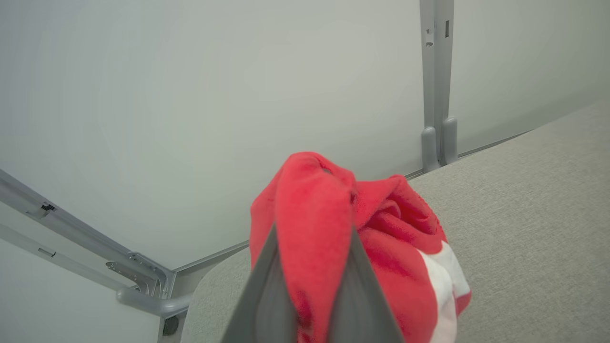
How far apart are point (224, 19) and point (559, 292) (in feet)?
1.956

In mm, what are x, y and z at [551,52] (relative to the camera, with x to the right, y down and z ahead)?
(622, -281, 549)

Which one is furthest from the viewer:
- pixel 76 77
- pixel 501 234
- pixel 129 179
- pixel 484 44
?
pixel 129 179

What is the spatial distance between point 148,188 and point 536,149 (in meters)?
0.827

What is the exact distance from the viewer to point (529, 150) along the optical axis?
1.217 ft

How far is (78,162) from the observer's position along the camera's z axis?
0.515 metres

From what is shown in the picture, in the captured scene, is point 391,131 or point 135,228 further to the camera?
point 135,228

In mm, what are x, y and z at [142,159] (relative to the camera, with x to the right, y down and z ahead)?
(-384, -10, 544)

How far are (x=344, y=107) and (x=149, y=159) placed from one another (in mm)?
482

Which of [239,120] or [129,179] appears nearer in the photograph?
[239,120]

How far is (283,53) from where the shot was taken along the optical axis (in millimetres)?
460

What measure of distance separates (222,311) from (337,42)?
51.5 cm

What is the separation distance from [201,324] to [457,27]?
736 millimetres

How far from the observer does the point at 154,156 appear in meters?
0.545

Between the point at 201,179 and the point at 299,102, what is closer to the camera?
the point at 299,102

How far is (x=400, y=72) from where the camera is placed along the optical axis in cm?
52.4

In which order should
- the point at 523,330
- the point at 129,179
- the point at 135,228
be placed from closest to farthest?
the point at 523,330
the point at 129,179
the point at 135,228

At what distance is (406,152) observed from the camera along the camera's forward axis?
67.3 cm

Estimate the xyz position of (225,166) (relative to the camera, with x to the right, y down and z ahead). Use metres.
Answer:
(-0.204, 0.006, 0.598)

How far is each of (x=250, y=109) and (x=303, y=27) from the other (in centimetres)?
19.8

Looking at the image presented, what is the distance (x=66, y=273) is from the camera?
1.646 ft

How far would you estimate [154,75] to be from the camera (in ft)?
1.442

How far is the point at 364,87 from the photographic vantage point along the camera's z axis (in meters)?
0.534
